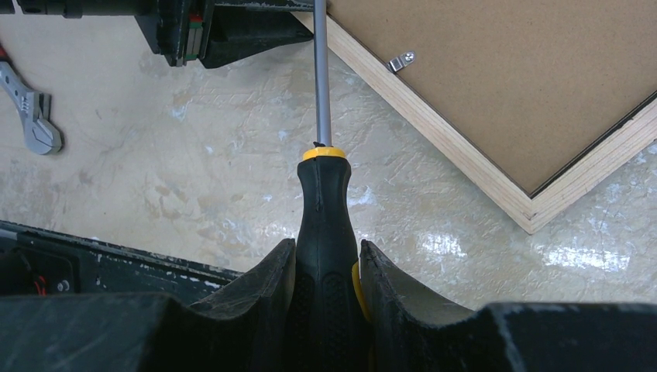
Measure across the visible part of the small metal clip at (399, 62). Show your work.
Real span ~ 1.8 cm
Opposite edges: (388, 69), (414, 53)
Span in the image = sqrt((414 - 388)**2 + (69 - 53)**2) = 31 px
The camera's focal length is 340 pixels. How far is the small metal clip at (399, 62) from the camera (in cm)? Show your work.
Depth = focal length * real span / span in the image = 340 * 1.8 / 31 = 19.7 cm
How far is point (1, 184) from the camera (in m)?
0.439
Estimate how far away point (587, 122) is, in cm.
18.3
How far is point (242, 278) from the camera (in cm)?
9.7
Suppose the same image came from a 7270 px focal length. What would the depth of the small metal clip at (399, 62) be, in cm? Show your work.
Depth = focal length * real span / span in the image = 7270 * 1.8 / 31 = 422.1 cm
